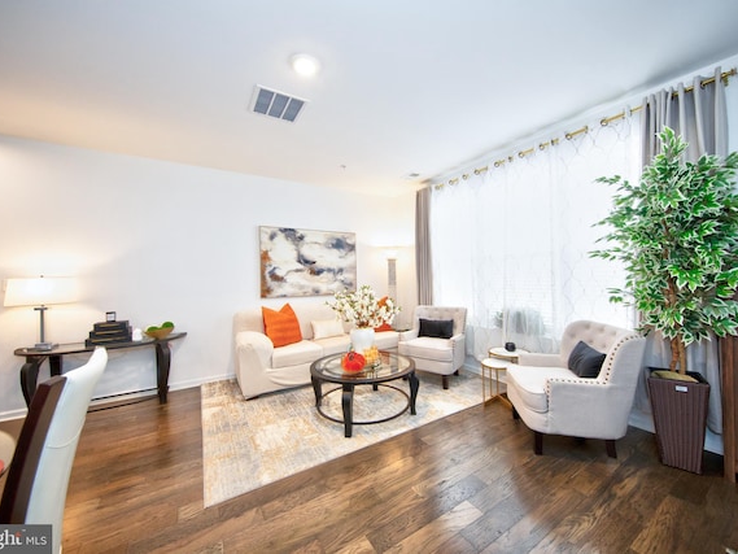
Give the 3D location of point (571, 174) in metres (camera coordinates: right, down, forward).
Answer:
(1.89, -0.95, 2.67)

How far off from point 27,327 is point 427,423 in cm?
391

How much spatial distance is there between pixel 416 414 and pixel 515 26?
292cm

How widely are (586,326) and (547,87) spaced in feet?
6.42

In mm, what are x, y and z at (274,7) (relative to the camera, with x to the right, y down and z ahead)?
(-493, -1422, 1563)

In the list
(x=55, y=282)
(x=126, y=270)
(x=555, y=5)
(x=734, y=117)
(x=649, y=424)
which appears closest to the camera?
(x=555, y=5)

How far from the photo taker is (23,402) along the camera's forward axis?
2908 millimetres

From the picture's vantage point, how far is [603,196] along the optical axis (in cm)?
245

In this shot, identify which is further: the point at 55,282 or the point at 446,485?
the point at 55,282

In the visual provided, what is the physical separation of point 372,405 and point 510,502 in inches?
58.2

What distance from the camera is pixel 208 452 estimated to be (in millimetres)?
2234

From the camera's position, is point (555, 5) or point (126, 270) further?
point (126, 270)

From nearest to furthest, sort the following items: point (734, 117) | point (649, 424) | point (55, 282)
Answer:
point (734, 117)
point (649, 424)
point (55, 282)

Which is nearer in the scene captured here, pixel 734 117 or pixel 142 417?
pixel 734 117

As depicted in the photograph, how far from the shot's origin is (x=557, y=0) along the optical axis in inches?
59.6

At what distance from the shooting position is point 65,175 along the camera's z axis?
3082 millimetres

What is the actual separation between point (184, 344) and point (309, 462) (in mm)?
2384

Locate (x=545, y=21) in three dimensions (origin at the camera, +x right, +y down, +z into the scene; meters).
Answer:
(1.01, -1.46, 1.64)

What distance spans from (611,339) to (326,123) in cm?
296

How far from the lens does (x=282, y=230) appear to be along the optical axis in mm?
4130

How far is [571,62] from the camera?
1.97m

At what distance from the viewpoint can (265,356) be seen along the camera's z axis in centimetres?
317

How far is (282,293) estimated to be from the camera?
4.13 metres
